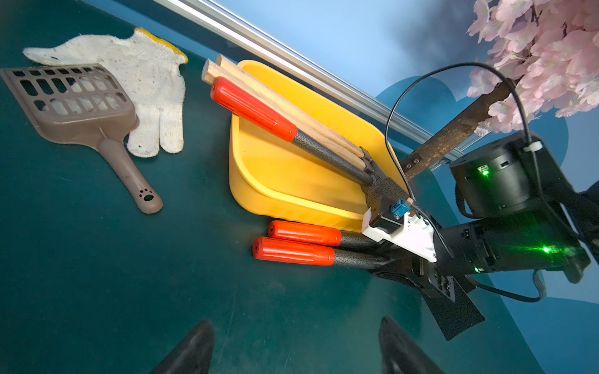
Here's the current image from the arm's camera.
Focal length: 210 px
To grab the storage box at pixel [253, 200], do I steer left or right? -> left
Left/right offset of the flat dark blade at pixel [454, 311] with respect to the end effector? -> right by 20.0 centimeters
Check whether the small hoe at pixel [293, 251] sits less than 10 centimeters away from the jaw tips. Answer yes or no. -> no
I need the approach-axis distance from the fingertips to the flat dark blade at pixel [454, 311]. -> 11.5 centimeters
